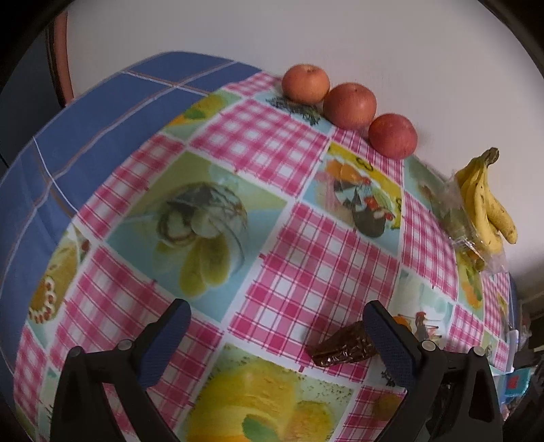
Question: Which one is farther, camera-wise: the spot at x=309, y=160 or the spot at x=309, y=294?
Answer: the spot at x=309, y=160

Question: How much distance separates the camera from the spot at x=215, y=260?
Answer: 148 millimeters

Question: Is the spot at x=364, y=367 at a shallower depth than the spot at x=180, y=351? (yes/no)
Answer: no

